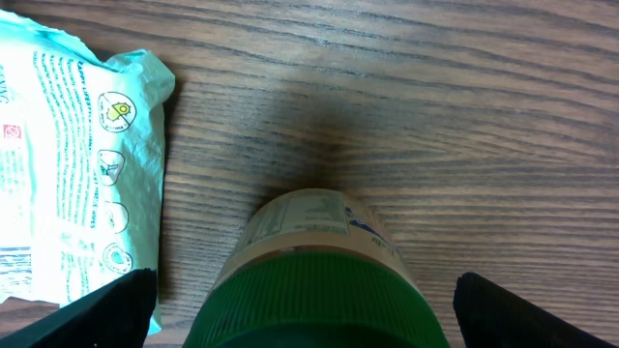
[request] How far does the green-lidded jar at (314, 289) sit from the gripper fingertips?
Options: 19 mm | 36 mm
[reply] 36 mm
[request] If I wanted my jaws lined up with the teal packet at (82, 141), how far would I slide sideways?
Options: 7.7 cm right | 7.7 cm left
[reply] 7.7 cm left
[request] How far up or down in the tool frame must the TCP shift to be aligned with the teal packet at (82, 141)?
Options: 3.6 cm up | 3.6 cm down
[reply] 3.6 cm up
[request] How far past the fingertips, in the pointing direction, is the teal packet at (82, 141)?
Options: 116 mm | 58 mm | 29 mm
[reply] 29 mm
